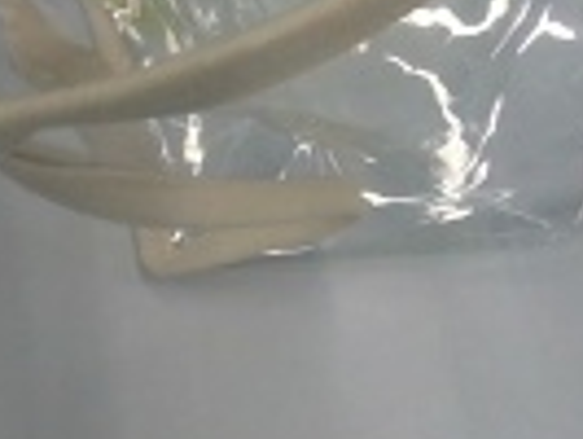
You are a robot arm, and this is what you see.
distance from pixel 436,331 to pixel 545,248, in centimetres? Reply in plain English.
roughly 4.1 cm
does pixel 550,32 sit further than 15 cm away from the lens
yes
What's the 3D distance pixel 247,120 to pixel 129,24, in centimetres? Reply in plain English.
I'd say 4.9 cm.
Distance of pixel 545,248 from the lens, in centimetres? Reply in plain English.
Roughly 28.1 cm from the viewpoint.
